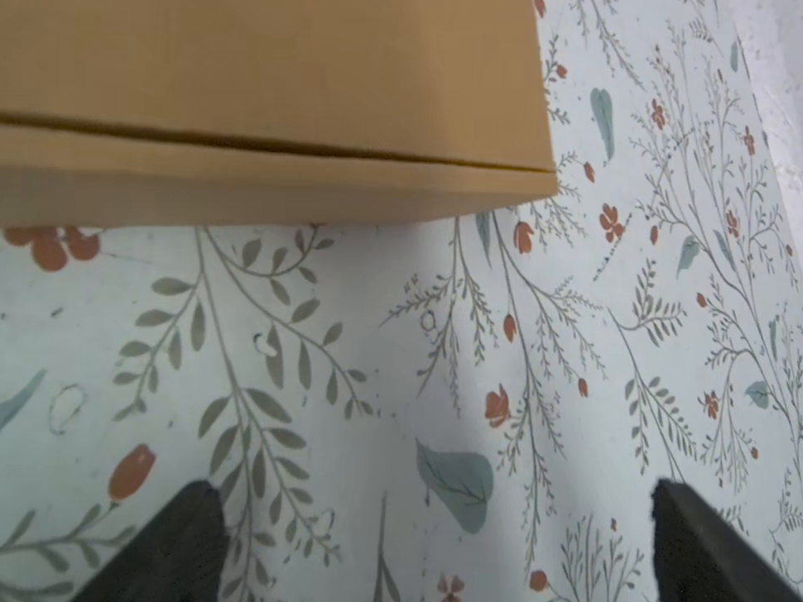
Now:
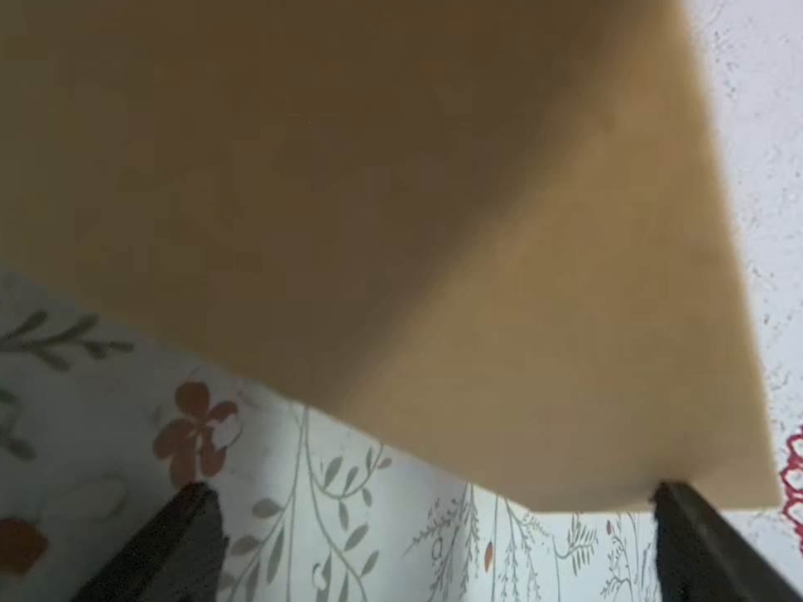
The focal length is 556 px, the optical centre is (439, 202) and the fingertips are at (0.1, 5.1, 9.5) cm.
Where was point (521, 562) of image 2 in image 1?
[567, 331]
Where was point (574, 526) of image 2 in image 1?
[642, 298]
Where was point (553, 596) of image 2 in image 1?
[625, 366]
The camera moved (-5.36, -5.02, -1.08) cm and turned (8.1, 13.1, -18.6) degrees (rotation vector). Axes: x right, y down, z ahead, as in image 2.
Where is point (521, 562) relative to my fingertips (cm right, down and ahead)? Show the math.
Match in image 1: (567, 331)
Lens distortion: small
With the camera's turn undone = (567, 331) rotated by (-8.1, -13.1, 18.6) degrees = (381, 428)
Disparity in x = 381 - 521 = -140 px
Pixels from centre = 381 - 439 = -58 px
Depth = (focal length · move right - pixels from centre · move ahead) / disparity = (556 · (-5.36) - (-58) · (-1.08)) / (-140) = (-2980.16 - 62.64) / (-140) = -3042.8 / (-140) = 21.7 cm
Right of the camera ≈ 3.2 cm
Down from the camera ≈ 13.2 cm
Offset = (right, down, depth) - fingertips = (3.2, 13.2, 21.7) - (0.1, 5.1, 9.5) = (3.1, 8.1, 12.2) cm
Between the fingers? no
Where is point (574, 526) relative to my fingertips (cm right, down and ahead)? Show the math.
Match in image 1: (642, 298)
Lens distortion: small
With the camera's turn undone = (642, 298) rotated by (-8.1, -13.1, 18.6) degrees = (461, 414)
Disparity in x = 461 - 574 = -113 px
Pixels from centre = 461 - 439 = 22 px
Depth = (focal length · move right - pixels from centre · move ahead) / disparity = (556 · (-5.36) - 22 · (-1.08)) / (-113) = (-2980.16 - (-23.76)) / (-113) = -2956.4 / (-113) = 26.2 cm
Right of the camera ≈ 6.4 cm
Down from the camera ≈ 14.3 cm
Offset = (right, down, depth) - fingertips = (6.4, 14.3, 26.2) - (0.1, 5.1, 9.5) = (6.3, 9.2, 16.7) cm
Between the fingers? no
